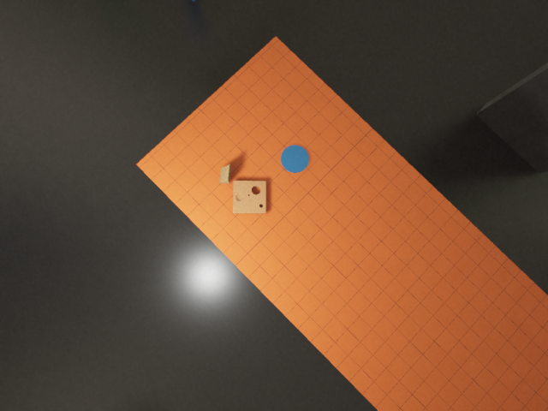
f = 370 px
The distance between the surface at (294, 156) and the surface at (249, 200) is 20.9 cm.
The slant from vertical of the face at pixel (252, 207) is 90 degrees.
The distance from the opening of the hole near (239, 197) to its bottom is 0.5 cm.
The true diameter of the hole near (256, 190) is 2.9 cm.
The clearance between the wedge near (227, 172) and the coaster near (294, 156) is 16.3 cm.
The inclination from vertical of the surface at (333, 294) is 90 degrees.
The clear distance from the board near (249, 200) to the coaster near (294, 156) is 7.5 cm.
